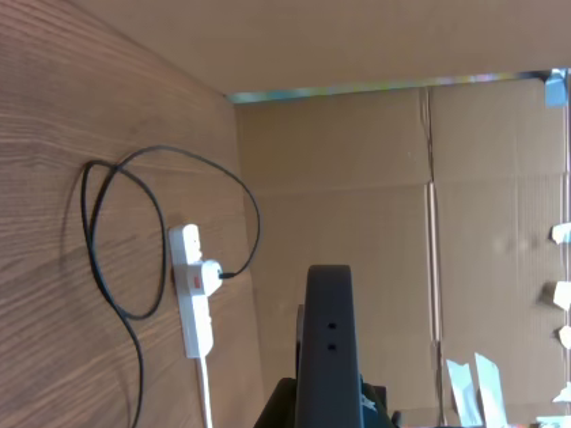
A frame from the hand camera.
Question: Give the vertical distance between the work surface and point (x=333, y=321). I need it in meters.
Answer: It's 0.292 metres up.

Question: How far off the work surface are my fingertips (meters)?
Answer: The tips are 0.290 metres up.

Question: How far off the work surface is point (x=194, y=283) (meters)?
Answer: It's 0.034 metres up.

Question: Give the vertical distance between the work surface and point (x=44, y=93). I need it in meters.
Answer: Its height is 0.000 metres.

